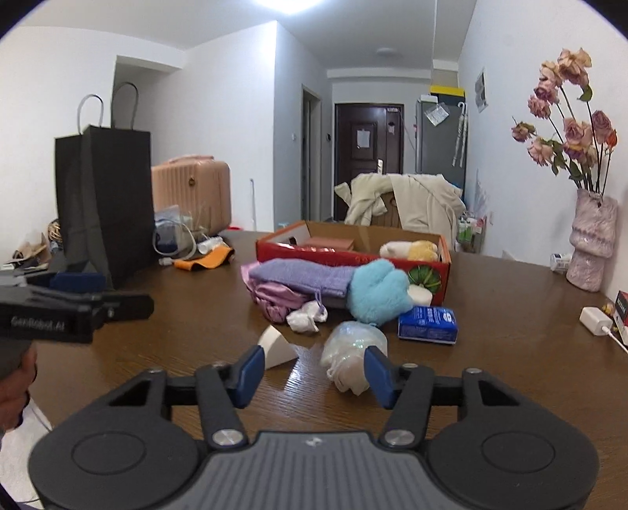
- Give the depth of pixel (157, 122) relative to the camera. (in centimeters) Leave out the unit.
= 301.3
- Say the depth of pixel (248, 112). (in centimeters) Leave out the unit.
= 265.6
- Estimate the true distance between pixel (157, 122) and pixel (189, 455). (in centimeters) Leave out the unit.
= 423.0
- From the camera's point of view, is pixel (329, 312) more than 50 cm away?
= No.
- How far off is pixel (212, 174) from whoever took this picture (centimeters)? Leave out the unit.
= 73.8
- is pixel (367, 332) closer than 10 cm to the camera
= No.
